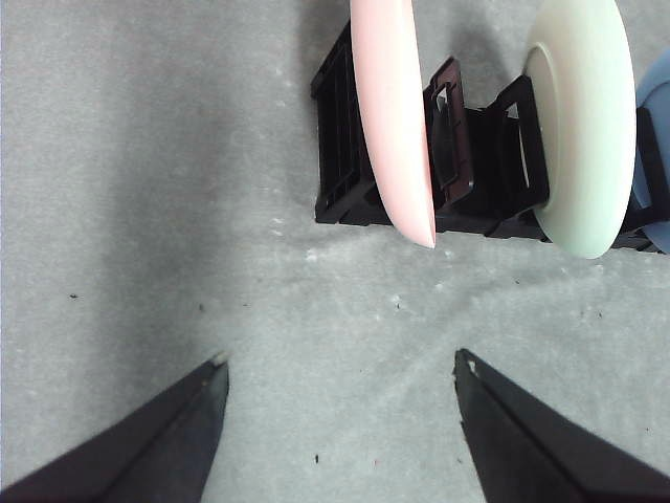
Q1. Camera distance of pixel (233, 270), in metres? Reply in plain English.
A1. The depth of pixel (233, 270) is 0.326 m.

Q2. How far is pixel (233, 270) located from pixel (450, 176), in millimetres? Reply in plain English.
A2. A string stretched from pixel (233, 270) to pixel (450, 176) would measure 175 mm.

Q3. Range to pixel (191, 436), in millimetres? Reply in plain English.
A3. Seen from the camera, pixel (191, 436) lies at a depth of 99 mm.

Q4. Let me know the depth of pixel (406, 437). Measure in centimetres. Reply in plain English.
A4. The range from the camera to pixel (406, 437) is 34.3 cm.

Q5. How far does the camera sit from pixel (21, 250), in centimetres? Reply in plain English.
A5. Along the camera's viewing axis, pixel (21, 250) is 28.0 cm out.

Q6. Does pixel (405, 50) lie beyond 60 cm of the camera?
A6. nope

